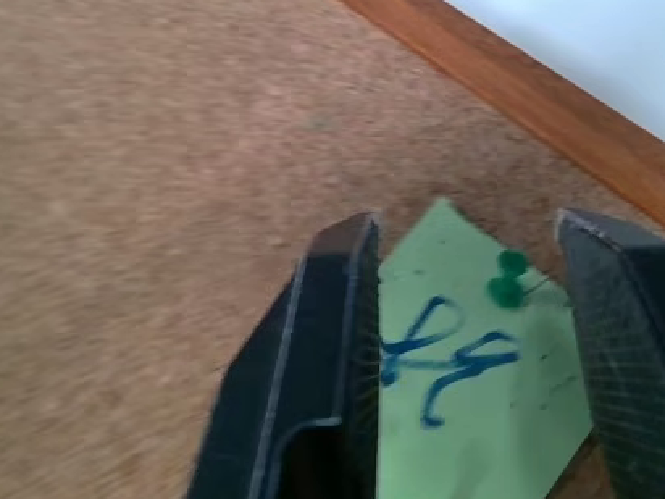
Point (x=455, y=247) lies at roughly 13 cm from the camera.
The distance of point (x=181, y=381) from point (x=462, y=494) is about 6 cm.
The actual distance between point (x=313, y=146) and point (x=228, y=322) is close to 5 cm.
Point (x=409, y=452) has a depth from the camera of 12 cm.
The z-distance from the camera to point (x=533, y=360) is 12 cm.
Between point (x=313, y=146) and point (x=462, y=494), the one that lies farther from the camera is point (x=313, y=146).
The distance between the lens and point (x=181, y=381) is 13 cm.
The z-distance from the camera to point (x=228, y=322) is 13 cm.
